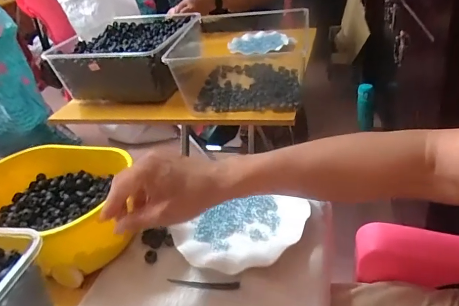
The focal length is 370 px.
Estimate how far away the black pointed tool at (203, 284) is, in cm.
44.5
